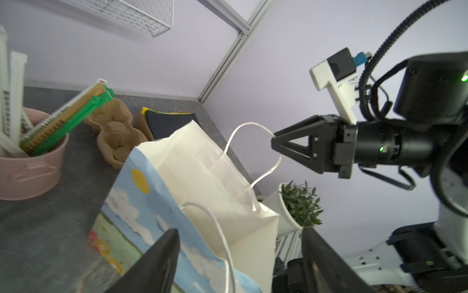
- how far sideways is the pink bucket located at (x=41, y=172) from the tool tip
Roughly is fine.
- Left 305 mm
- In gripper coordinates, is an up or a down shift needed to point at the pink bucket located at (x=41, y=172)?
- Down
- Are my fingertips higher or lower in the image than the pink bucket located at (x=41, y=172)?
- Lower
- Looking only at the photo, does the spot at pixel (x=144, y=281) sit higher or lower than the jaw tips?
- Lower
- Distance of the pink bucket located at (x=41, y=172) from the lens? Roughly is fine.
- 258 mm
